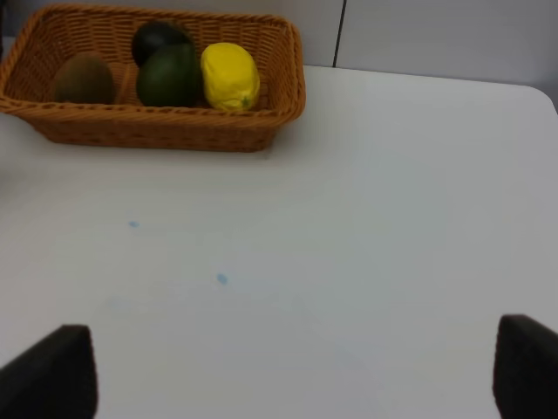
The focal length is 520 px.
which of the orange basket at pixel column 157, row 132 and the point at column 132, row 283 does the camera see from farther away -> In this photo, of the orange basket at pixel column 157, row 132 and the point at column 132, row 283, the more distant one is the orange basket at pixel column 157, row 132.
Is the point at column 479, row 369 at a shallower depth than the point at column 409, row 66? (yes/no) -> yes
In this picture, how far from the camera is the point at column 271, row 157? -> The range from the camera to the point at column 271, row 157 is 56.6 cm.
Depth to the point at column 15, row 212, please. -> The point at column 15, row 212 appears at a camera distance of 48.7 cm.
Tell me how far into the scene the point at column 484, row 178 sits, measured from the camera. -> Looking through the camera, the point at column 484, row 178 is about 56.4 cm away.
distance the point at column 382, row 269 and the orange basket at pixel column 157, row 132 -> The distance from the point at column 382, row 269 to the orange basket at pixel column 157, row 132 is 25.6 cm.
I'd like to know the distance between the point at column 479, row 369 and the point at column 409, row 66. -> Straight-line distance, the point at column 479, row 369 to the point at column 409, row 66: 41.6 cm.
